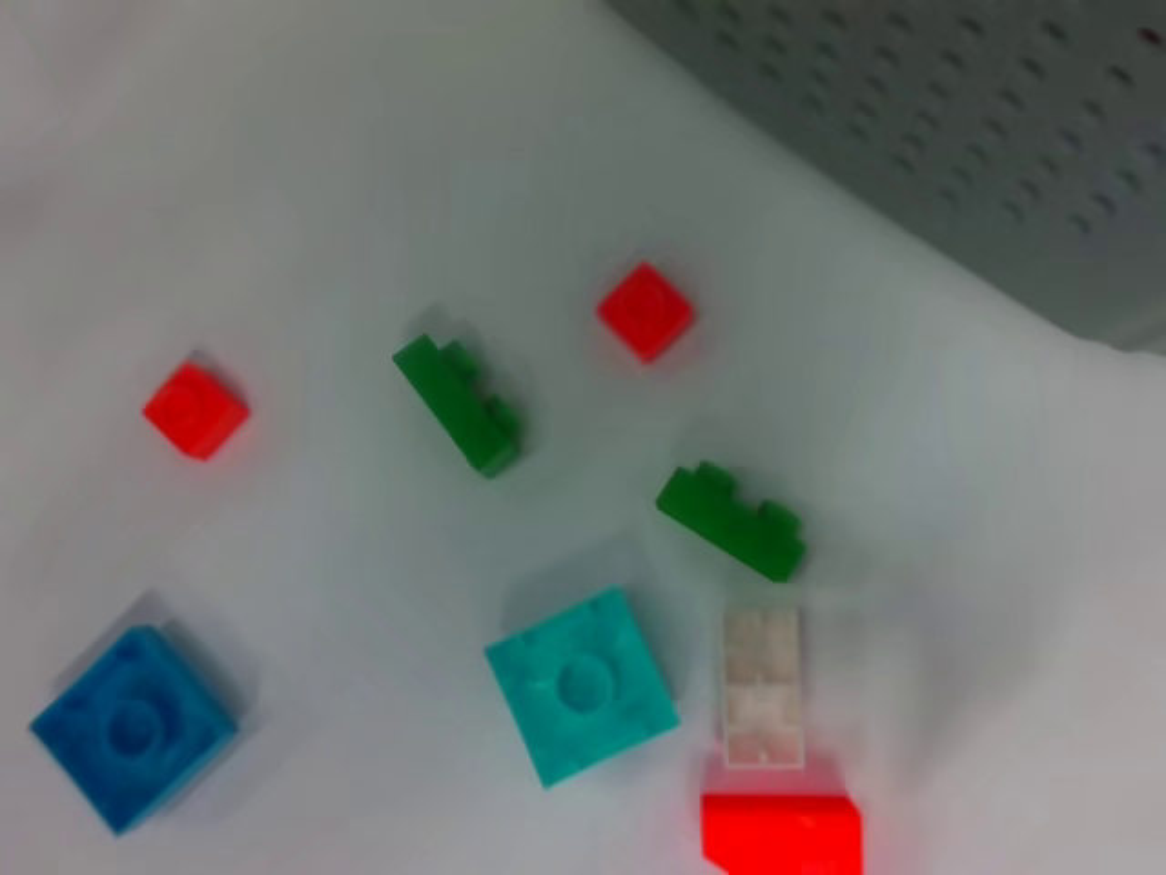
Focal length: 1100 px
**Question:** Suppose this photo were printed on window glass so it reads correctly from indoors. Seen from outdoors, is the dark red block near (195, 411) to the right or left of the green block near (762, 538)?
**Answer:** right

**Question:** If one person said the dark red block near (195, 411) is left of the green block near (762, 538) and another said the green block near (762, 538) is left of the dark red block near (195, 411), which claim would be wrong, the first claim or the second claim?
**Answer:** the second claim

